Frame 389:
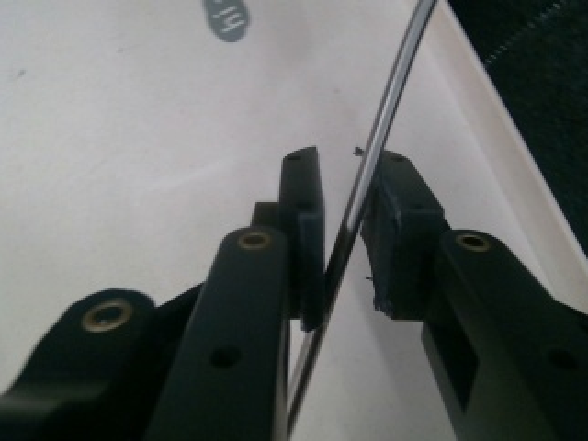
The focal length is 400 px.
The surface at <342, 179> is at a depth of 154 millimetres.
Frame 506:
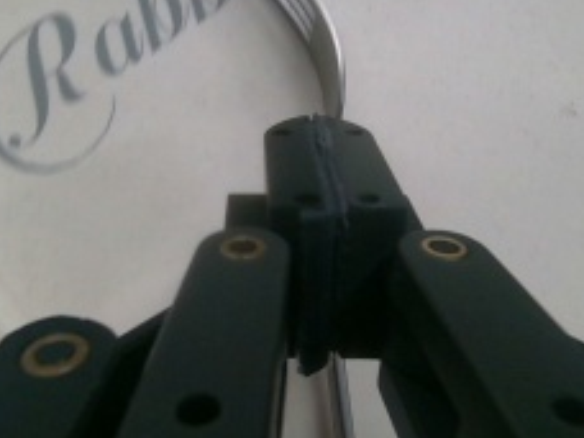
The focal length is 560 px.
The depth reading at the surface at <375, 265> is 86 millimetres.
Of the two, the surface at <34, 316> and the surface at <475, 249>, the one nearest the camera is the surface at <475, 249>.
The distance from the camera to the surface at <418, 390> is 79 millimetres.
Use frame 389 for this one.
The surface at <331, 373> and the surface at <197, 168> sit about 94 millimetres from each other.
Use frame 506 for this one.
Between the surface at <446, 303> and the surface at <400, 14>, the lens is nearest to the surface at <446, 303>.
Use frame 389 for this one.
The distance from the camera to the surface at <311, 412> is 137 millimetres.
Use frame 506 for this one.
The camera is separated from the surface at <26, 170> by 118 millimetres.
